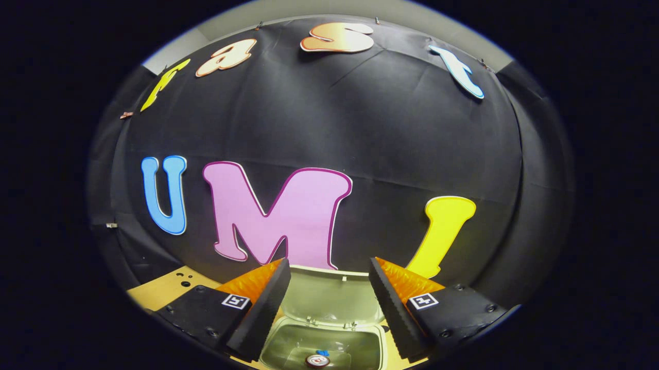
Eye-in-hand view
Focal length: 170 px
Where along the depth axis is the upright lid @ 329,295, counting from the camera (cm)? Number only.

17.4

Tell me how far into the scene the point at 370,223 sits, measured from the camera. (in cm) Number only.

31.7

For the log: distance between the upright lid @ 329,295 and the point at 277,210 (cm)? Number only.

20.8

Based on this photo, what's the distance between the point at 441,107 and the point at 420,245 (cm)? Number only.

36.3

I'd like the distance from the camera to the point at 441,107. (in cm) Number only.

26.1

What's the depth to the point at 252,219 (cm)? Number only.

32.6

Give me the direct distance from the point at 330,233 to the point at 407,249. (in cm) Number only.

18.5

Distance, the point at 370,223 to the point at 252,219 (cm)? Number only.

24.8

